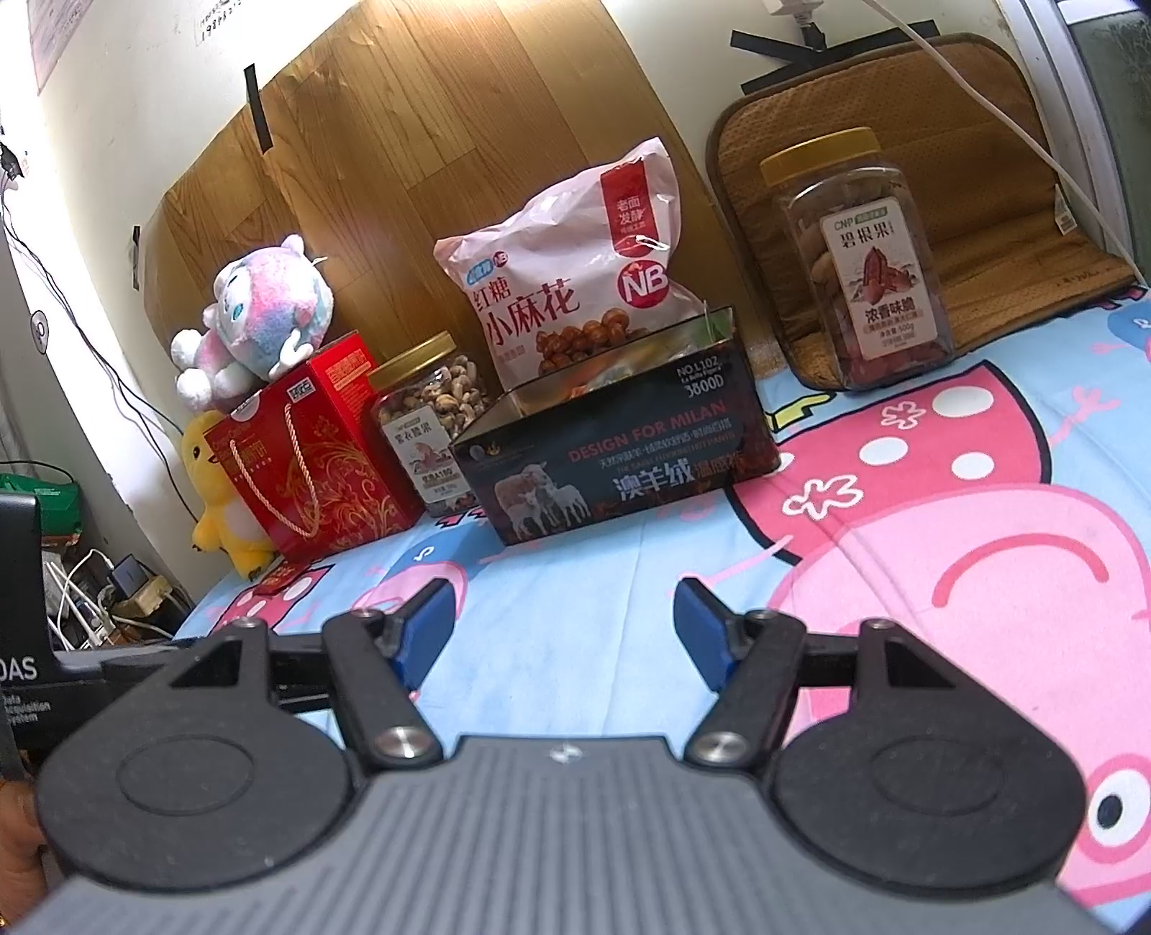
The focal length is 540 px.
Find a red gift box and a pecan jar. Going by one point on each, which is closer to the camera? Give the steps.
Red gift box: pixel (321, 482), depth ≈ 51.4 cm
Pecan jar: pixel (429, 388), depth ≈ 46.0 cm
Depths: 46.0 < 51.4
Closer to the camera: pecan jar
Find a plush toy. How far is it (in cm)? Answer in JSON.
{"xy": [273, 300], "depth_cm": 46.6}
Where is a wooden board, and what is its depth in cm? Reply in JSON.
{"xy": [421, 118], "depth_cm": 44.2}
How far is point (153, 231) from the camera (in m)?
0.560
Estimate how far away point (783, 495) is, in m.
0.274
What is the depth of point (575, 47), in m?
0.386
